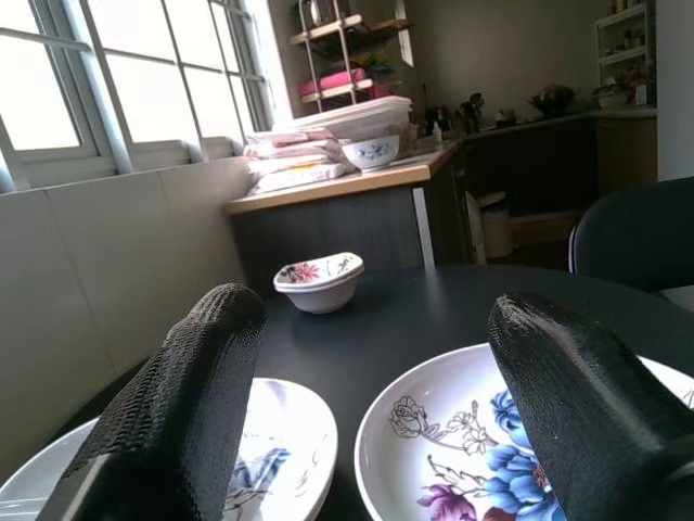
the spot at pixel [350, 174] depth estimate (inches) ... 34.6
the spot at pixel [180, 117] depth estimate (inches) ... 36.0
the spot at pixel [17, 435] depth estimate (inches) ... 17.8
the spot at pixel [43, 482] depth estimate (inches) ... 11.8
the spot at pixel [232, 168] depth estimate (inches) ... 36.0
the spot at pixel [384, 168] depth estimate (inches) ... 34.0
